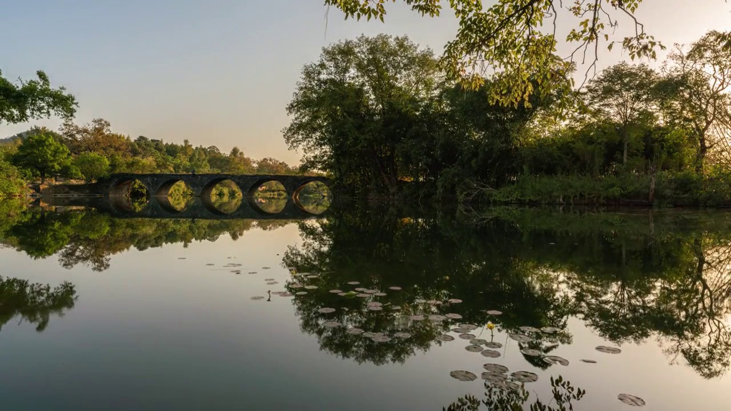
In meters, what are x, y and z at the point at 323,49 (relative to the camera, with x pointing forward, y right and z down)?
(36.91, -3.47, -12.86)

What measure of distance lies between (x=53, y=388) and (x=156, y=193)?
6081 centimetres

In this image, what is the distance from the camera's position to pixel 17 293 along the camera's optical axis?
5.37 metres

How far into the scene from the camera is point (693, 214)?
18.5m

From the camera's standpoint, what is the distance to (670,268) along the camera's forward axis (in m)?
6.97

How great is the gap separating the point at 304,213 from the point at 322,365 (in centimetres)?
2317

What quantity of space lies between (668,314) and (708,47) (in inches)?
1129

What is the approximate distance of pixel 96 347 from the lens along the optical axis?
3639mm

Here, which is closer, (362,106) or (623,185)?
(623,185)

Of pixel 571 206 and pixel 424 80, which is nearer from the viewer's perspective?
pixel 571 206

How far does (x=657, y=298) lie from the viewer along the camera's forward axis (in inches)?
205

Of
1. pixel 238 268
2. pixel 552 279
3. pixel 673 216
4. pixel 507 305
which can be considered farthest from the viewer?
pixel 673 216

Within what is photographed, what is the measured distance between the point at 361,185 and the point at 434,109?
1138cm

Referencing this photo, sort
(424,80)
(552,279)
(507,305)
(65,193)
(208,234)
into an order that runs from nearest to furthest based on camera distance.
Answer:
(507,305) < (552,279) < (208,234) < (424,80) < (65,193)

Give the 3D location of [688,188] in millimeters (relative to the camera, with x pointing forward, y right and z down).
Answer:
(23641, 17090, -922)

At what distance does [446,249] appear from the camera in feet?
30.5

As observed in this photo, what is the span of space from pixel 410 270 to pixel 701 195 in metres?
23.0

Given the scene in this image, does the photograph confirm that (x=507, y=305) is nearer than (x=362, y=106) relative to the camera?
Yes

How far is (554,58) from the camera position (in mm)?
6602

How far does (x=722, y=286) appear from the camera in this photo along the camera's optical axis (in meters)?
5.92

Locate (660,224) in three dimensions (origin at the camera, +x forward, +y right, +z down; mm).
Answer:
(14055, 9280, 602)

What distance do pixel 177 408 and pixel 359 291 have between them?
306 cm

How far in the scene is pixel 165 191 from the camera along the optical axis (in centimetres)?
6228
